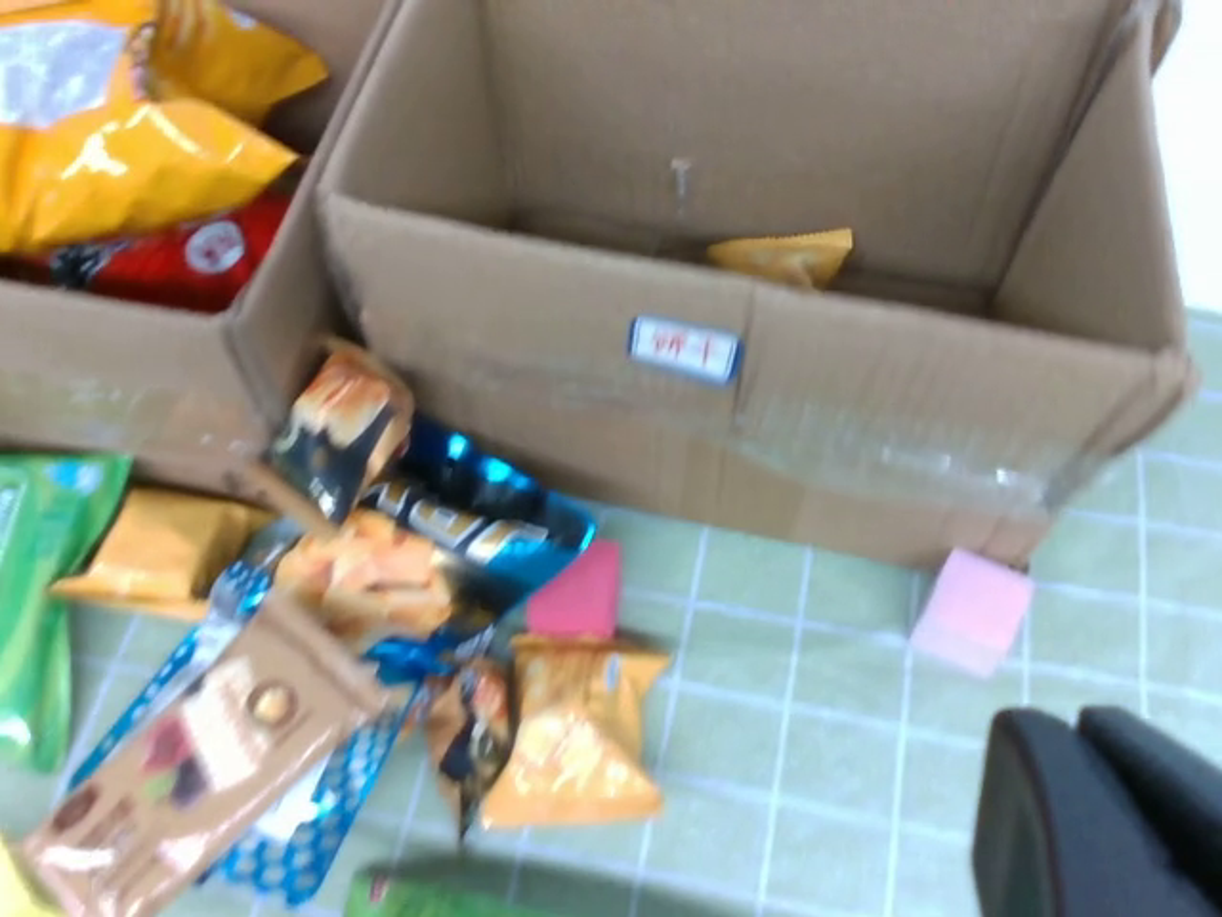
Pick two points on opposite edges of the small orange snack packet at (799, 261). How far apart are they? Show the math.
Real size: about 6.1 cm
Edge pixels: (725, 269), (847, 257)
Apparent size = sqrt((847 - 725)^2 + (269 - 257)^2) = 123 px
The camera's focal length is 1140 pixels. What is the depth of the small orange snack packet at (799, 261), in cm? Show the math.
Distance from the camera = focal length * real size / apparent size = 1140 * 6.1 / 123 = 56.5 cm
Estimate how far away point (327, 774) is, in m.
0.436
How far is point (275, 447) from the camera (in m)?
0.465
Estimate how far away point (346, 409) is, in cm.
46.2
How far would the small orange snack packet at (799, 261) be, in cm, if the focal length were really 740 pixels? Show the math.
Distance from the camera = focal length * real size / apparent size = 740 * 6.1 / 123 = 36.7 cm
